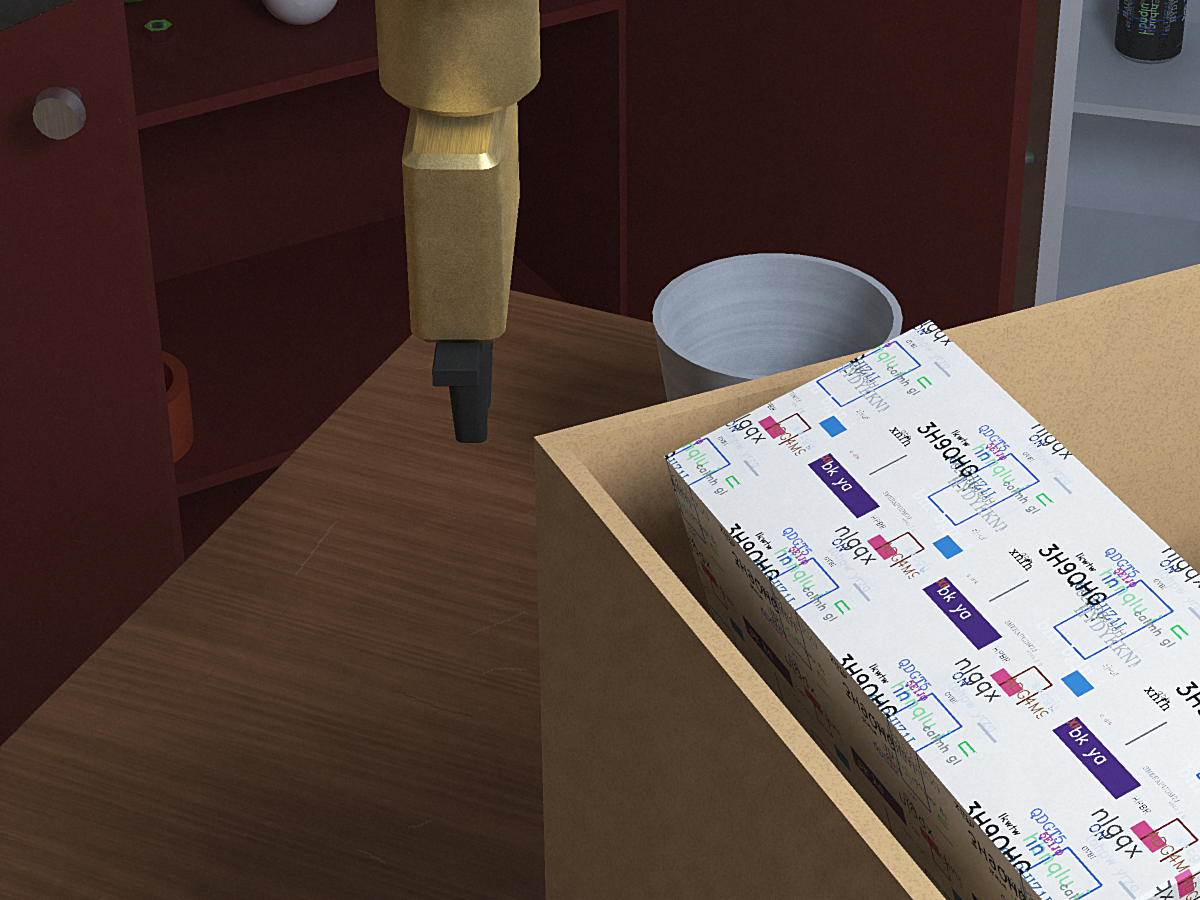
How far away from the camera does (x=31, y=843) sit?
893 mm

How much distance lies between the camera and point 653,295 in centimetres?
204.2

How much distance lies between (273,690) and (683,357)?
177 millimetres

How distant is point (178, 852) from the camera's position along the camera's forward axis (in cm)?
88.9

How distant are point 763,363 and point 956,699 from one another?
0.474 meters

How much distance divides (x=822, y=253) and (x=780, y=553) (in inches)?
50.02

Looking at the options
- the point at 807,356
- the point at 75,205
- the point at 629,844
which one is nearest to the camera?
the point at 629,844

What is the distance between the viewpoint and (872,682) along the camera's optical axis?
586 mm

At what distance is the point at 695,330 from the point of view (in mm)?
1025

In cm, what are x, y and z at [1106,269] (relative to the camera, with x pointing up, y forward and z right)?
(14.9, 237.7, 41.9)

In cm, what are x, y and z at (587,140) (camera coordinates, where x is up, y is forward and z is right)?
(22.0, 204.1, -0.9)

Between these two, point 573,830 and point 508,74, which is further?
point 508,74

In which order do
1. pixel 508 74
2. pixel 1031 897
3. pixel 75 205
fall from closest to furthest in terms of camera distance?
pixel 1031 897
pixel 508 74
pixel 75 205

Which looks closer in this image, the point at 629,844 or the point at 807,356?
the point at 629,844

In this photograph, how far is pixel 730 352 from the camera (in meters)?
1.039

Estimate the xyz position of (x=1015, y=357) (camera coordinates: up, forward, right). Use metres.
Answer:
(0.023, 0.728, 0.105)

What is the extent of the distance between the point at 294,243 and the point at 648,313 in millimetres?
326

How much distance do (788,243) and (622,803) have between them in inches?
48.84

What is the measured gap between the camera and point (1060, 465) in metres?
0.620

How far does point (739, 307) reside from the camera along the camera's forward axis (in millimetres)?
1033

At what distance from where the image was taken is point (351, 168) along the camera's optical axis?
2217 millimetres

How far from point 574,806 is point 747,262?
34.9 centimetres
